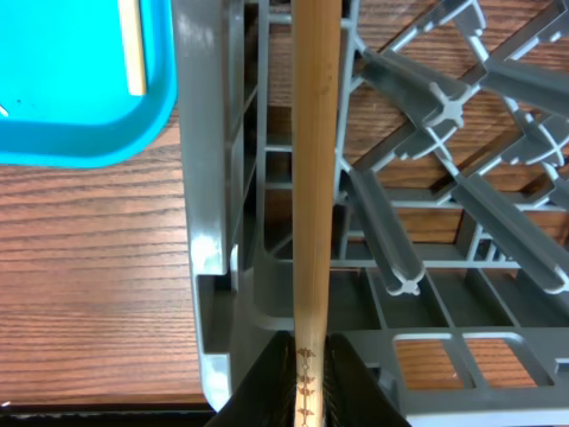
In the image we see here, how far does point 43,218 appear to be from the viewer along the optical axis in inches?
8.21

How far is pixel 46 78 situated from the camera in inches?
6.82

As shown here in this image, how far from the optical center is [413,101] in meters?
0.101

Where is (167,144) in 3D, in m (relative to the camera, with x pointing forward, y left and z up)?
(0.190, 0.056, 0.034)

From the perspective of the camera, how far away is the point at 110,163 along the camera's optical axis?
17.9 centimetres

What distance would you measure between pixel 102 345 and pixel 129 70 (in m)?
0.175

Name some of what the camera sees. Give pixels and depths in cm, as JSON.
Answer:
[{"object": "wooden chopstick", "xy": [314, 178], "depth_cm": 6.6}]

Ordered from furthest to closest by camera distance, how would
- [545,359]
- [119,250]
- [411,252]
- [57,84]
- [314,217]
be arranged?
[119,250]
[57,84]
[545,359]
[411,252]
[314,217]

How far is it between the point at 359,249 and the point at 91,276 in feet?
0.501

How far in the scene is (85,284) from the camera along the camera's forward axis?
0.229m

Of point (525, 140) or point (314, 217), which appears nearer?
point (314, 217)

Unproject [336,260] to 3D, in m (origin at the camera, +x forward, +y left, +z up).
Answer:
(0.198, -0.027, -0.024)

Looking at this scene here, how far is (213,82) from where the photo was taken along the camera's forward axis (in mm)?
79

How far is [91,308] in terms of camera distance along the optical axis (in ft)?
0.780

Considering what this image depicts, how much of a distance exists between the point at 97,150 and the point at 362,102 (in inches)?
4.83

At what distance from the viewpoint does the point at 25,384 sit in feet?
0.875

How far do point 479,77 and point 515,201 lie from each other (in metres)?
0.071

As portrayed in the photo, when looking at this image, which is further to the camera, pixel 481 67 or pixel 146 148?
pixel 146 148
